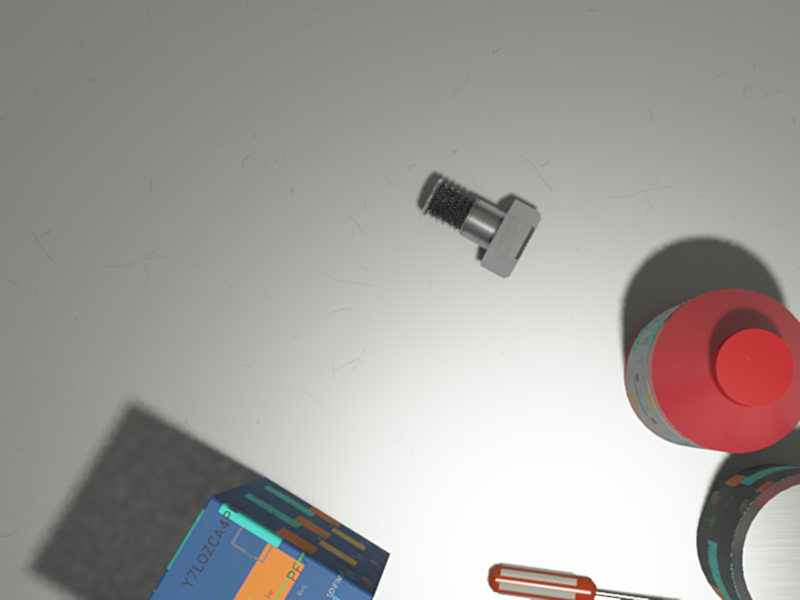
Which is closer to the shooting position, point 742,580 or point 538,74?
point 742,580

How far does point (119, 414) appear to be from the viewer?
83.3 cm

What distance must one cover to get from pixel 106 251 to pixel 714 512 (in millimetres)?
315

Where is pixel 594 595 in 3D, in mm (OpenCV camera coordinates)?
(91, 139, 810)

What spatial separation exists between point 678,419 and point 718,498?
0.327 ft

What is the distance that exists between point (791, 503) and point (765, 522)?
0.013 meters

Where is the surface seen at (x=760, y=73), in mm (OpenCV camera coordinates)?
(175, -110, 836)

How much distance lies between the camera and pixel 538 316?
0.831 m

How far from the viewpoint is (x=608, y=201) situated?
0.834 metres

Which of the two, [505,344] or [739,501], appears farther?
[505,344]

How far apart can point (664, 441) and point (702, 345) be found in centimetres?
14.1

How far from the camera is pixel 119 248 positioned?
838mm

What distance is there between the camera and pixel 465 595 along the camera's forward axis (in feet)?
2.701

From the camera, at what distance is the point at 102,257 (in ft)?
2.751

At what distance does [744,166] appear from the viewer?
833 mm

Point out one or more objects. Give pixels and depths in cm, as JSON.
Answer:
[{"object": "screwdriver", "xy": [550, 585], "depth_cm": 80.9}, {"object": "bolt", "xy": [486, 226], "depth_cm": 80.9}]

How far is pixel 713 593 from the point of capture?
2.691 feet
